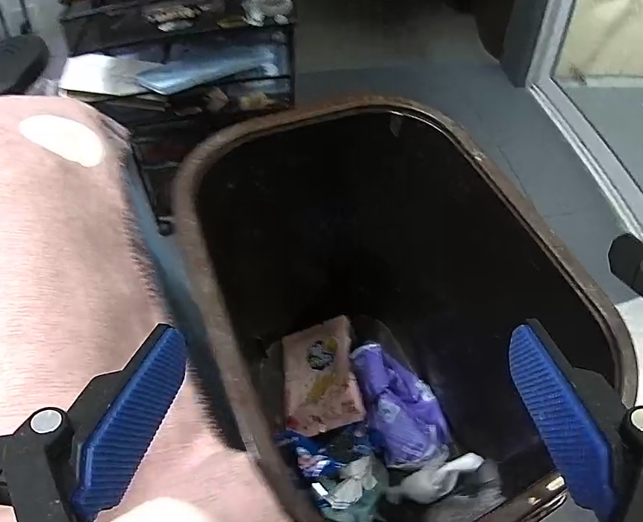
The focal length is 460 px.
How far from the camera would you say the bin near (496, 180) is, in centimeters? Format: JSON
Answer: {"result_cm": 28.7}
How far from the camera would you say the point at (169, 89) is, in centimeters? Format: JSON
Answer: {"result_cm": 58.0}
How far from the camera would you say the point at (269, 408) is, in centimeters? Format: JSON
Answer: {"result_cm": 50.1}
